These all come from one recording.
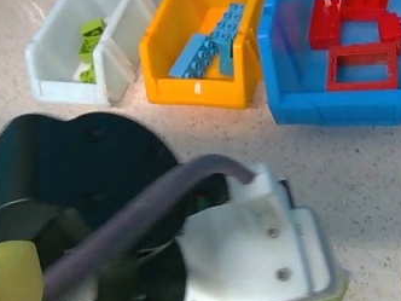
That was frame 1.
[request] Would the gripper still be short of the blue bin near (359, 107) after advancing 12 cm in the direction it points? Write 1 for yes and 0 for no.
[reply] 1
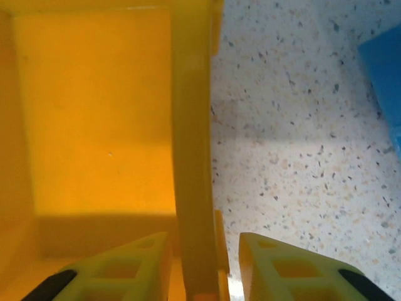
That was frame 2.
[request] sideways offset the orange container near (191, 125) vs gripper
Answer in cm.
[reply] left: 0.4
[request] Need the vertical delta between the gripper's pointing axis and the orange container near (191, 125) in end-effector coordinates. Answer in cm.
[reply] up: 5.2
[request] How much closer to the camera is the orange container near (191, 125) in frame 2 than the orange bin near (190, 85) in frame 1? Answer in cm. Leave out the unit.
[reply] 44.2
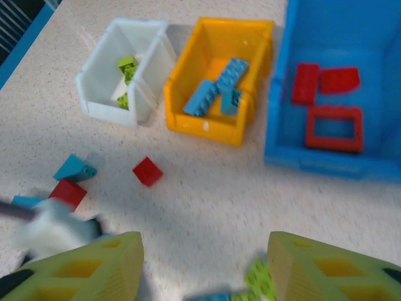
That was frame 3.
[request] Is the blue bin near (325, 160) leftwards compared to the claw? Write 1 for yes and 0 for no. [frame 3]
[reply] 0
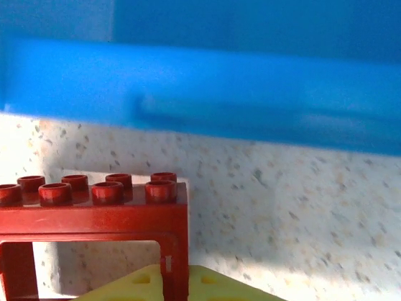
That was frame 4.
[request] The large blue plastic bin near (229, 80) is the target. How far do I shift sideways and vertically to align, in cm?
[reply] right: 0.9; up: 6.5
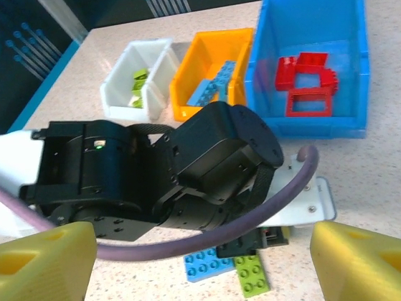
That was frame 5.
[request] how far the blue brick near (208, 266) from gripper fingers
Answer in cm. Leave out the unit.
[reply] 30.0
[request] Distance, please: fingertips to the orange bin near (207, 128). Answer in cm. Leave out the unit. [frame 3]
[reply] 26.3
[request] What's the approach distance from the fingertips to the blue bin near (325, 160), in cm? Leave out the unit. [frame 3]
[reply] 17.2
